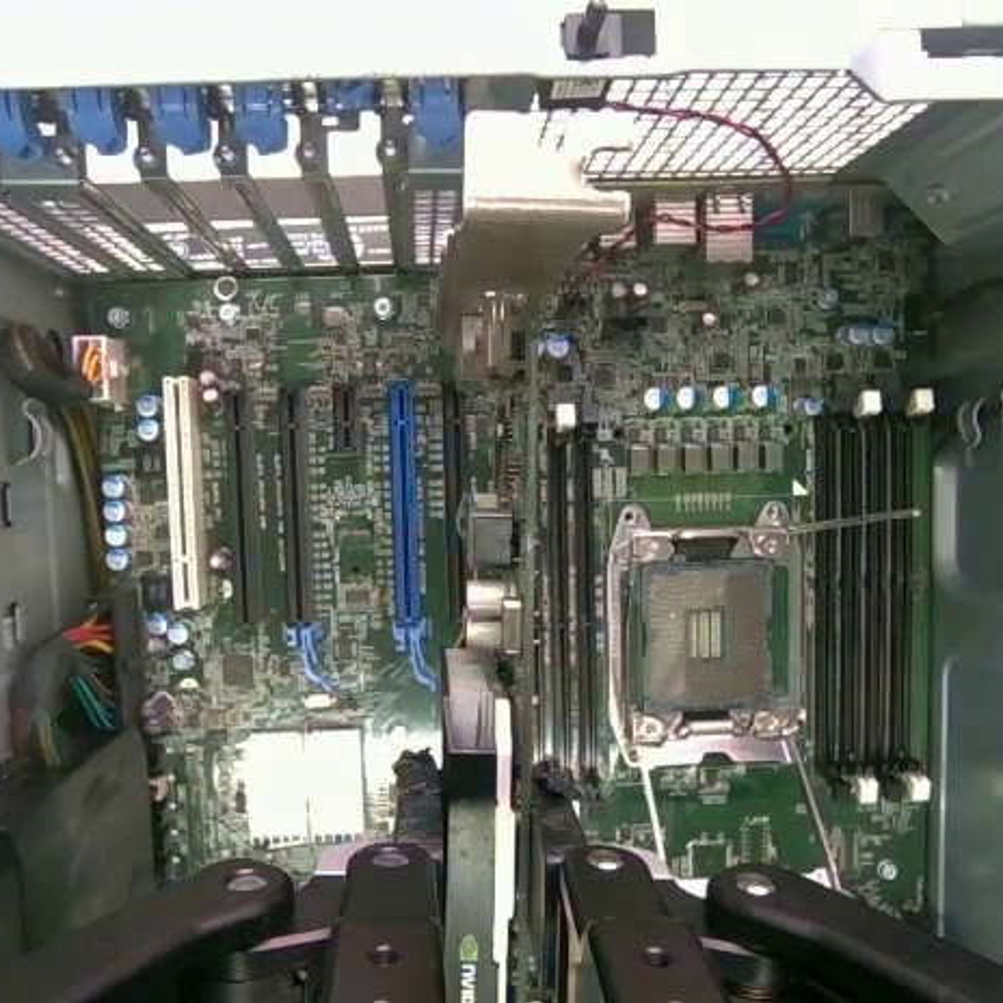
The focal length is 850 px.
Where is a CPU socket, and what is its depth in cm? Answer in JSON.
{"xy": [705, 599], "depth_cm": 33.0}
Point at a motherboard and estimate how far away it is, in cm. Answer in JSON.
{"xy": [301, 452], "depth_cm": 32.4}
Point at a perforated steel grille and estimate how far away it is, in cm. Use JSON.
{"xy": [820, 117], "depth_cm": 23.3}
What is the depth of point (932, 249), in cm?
32.2
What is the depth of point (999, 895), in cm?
30.0
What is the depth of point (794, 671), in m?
0.333
